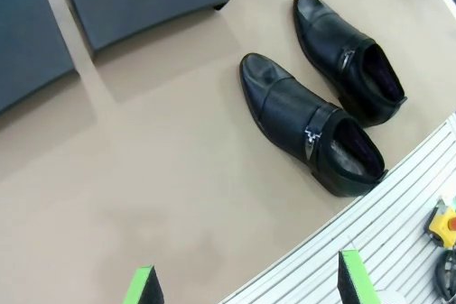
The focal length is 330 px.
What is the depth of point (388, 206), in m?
0.702
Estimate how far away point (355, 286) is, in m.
0.113
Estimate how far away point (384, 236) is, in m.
0.689
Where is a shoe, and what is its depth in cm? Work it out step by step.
Pixel: (302, 124)
Edges: (239, 67), (376, 184)
Apparent size = √((376 − 239)² + (184 − 67)²) = 180 px
Real size ≈ 26.1 cm
Distance from the camera = focal length × real size / apparent size = 330 × 26.1 / 180 = 47.9 cm
